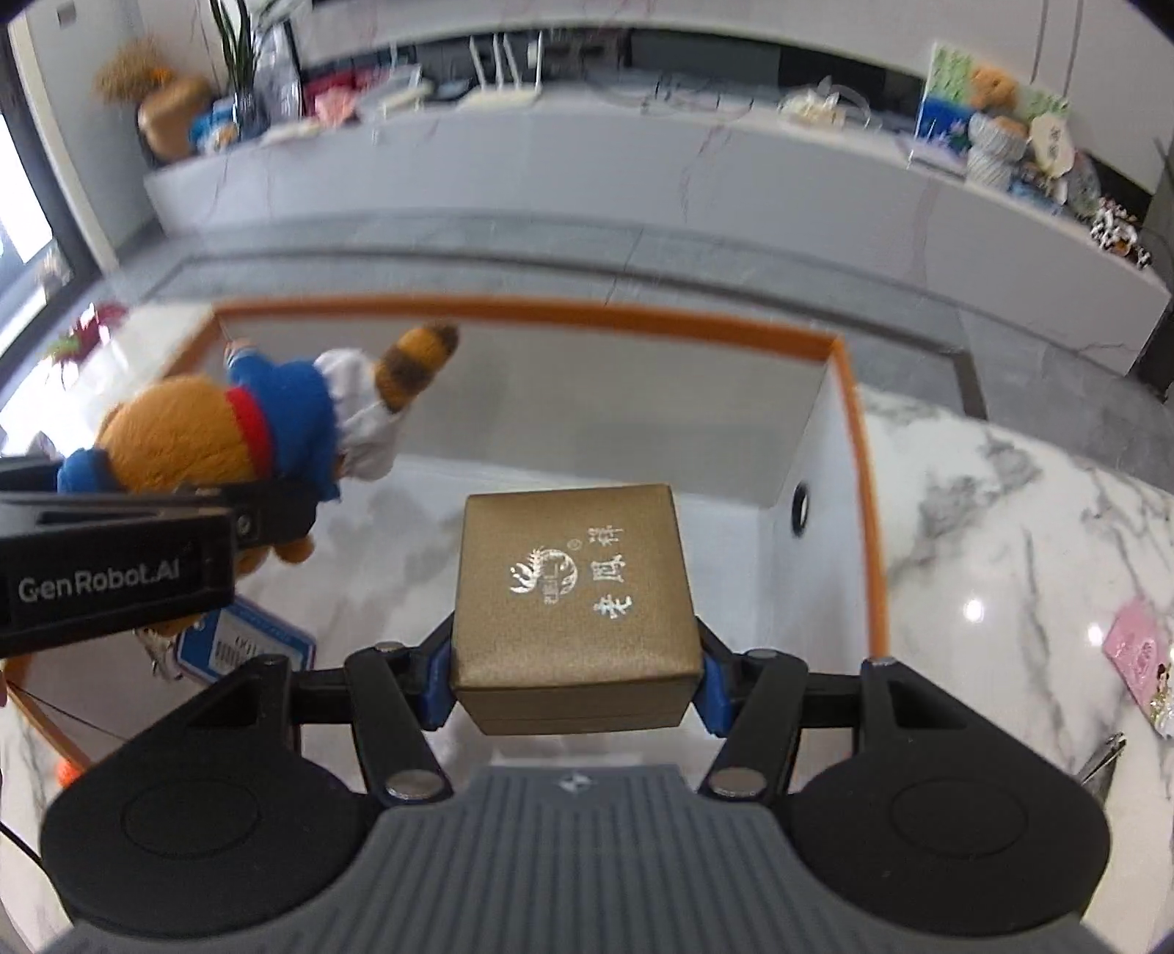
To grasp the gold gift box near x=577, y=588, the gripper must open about two inches.
